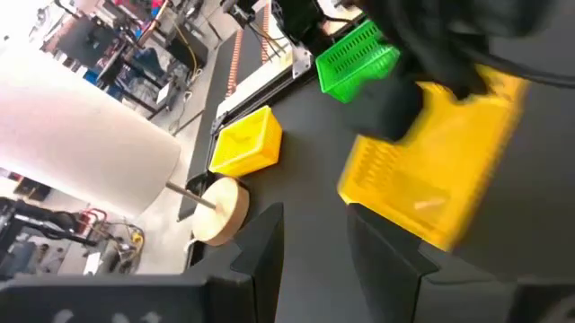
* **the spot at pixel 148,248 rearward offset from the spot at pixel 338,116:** 259.4 cm
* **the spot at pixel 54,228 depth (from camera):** 340.3 cm
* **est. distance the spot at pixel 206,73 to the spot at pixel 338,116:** 435.0 cm
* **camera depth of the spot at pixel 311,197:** 48.7 cm
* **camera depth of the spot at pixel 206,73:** 445.6 cm
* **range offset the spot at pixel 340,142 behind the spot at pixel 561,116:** 20.1 cm
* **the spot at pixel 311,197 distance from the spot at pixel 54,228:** 412.0 cm
